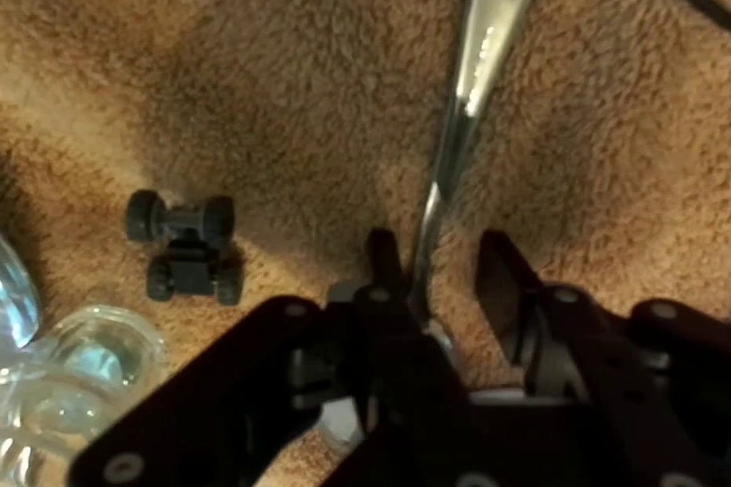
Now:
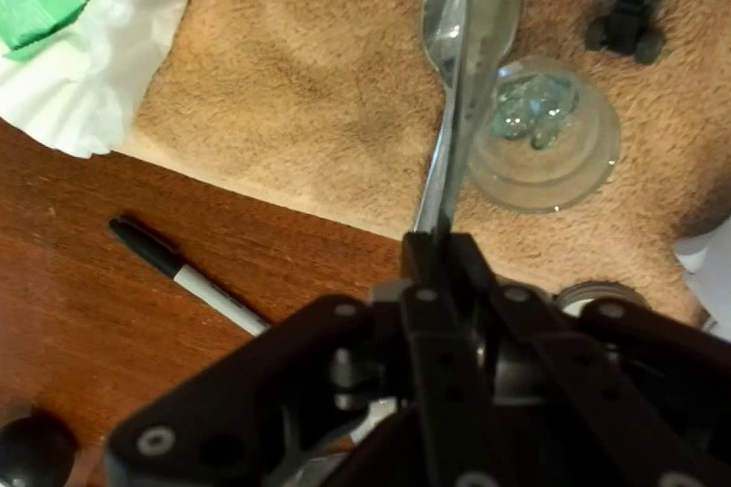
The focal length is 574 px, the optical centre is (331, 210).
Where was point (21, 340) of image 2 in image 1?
out of view
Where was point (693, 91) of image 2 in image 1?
hidden
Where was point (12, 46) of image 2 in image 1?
out of view
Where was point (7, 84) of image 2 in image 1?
out of view
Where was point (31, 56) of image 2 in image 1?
out of view
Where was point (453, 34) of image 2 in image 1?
out of view
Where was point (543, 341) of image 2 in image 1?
on the gripper
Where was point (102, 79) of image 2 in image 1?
out of view
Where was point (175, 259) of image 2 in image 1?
out of view
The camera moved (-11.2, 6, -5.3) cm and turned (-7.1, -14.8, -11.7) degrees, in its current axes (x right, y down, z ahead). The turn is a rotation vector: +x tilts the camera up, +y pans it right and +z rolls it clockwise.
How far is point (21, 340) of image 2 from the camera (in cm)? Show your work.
Match in image 1: out of view, so can't triangulate
Estimated depth ≈ 43.1 cm
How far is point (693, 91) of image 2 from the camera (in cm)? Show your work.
Match in image 1: hidden, so can't triangulate
Estimated depth ≈ 22.3 cm
